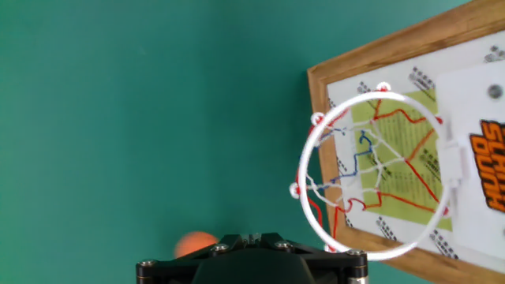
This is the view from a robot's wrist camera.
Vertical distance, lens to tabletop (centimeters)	53
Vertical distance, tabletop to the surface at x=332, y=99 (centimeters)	4
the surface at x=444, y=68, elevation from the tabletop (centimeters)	20
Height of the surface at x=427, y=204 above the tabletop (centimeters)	17
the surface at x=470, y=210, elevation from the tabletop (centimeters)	21
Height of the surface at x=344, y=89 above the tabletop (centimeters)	6
